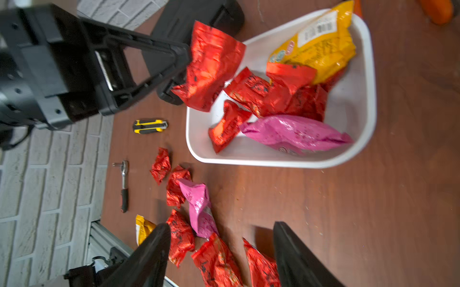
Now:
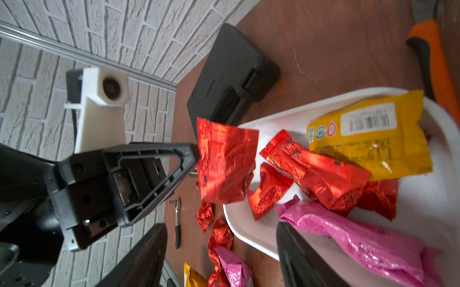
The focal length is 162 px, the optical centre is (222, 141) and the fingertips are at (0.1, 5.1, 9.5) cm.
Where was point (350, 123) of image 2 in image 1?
[305, 34]
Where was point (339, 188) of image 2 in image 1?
[295, 85]
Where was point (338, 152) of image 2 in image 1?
[294, 61]
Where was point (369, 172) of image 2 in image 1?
[316, 69]
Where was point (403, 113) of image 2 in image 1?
[340, 20]
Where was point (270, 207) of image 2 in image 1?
[230, 139]
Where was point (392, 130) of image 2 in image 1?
[333, 32]
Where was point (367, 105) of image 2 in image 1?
[318, 18]
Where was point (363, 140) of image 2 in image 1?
[314, 43]
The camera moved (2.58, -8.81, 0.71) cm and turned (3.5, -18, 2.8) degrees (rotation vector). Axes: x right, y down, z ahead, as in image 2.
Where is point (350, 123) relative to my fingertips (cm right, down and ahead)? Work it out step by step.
Same point in image 1: (305, 34)
Lens distortion: small
Without the rotation = (305, 34) rotated by (-3.5, 18, -2.8) degrees = (371, 18)
Shift in y = 18 − 123 = -105 px
Pixels from centre = 18 − 141 = -123 px
Depth = (focal length × move down − pixels from centre × move ahead) / shift = (162 × (-8.81) − (-123) × 0.71) / (-105) = (-1427.22 − (-87.33)) / (-105) = -1339.89 / (-105) = 12.8 cm
Right of the camera = (x − centre x) × depth / focal length = (350 − 222) × 12.8 / 162 = 10.1 cm
Down from the camera = (y − centre y) × depth / focal length = (123 − 141) × 12.8 / 162 = -1.4 cm
Offset = (right, down, depth) − fingertips = (10.1, -1.4, 12.8) − (0.1, 5.1, 9.5) = (10.0, -6.5, 3.3) cm
If I closed now, would that point be between the fingertips? no
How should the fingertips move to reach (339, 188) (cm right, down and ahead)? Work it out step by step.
Same point in image 1: (295, 85)
Lens distortion: small
Without the rotation = (295, 85) rotated by (-3.5, 18, -2.8) degrees = (363, 79)
Shift in y = 79 − 188 = -109 px
Pixels from centre = 79 − 141 = -62 px
Depth = (focal length × move down − pixels from centre × move ahead) / shift = (162 × (-8.81) − (-62) × 0.71) / (-109) = (-1427.22 − (-44.02)) / (-109) = -1383.2 / (-109) = 12.7 cm
Right of the camera ≈ 9.2 cm
Down from the camera ≈ 3.5 cm
Offset = (right, down, depth) − fingertips = (9.2, 3.5, 12.7) − (0.1, 5.1, 9.5) = (9.1, -1.6, 3.2) cm
If I closed now, would that point be between the fingertips? no
